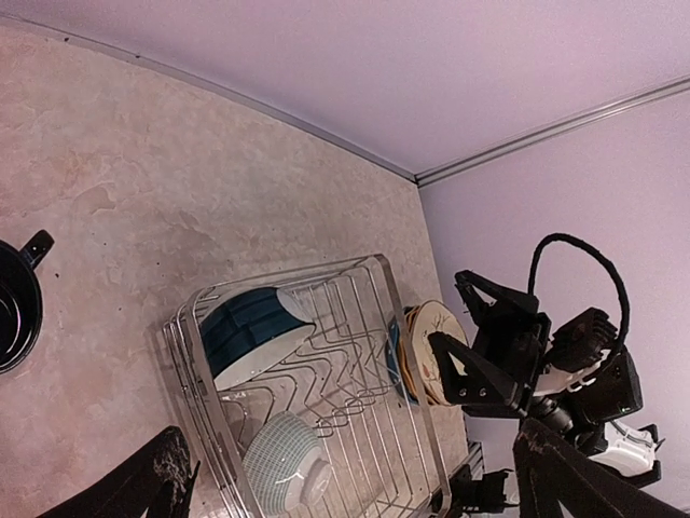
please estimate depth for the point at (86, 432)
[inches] approx. 10.0 in
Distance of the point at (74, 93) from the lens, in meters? approx. 0.310 m
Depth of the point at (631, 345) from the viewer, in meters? approx. 0.697 m
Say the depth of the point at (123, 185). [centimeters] approx. 34.7 cm
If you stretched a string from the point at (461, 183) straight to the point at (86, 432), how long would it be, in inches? approx. 38.1 in
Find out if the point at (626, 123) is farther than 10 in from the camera yep
